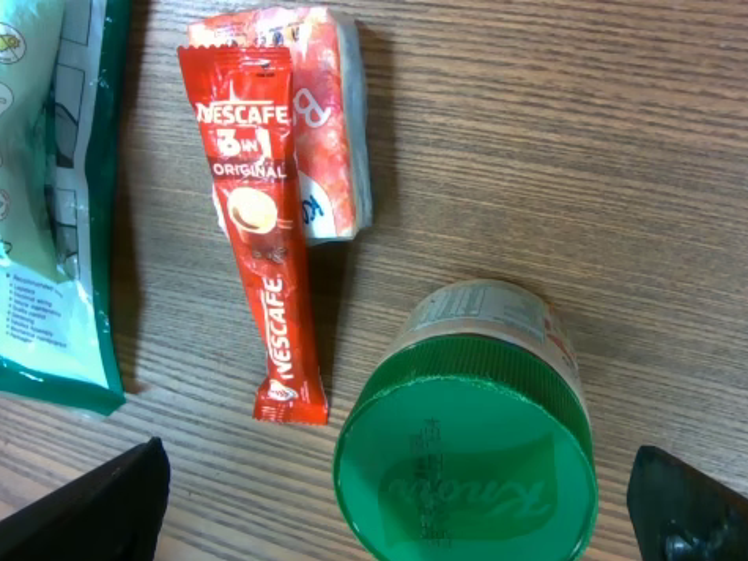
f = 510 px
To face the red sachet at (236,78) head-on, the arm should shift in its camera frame up.
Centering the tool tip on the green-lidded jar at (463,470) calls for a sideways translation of 16 millimeters to the right.
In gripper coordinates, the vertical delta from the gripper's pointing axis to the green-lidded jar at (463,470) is 21 millimeters down.
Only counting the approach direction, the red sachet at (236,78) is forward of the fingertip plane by 90 millimeters.
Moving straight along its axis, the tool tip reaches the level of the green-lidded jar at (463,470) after 21 millimeters.
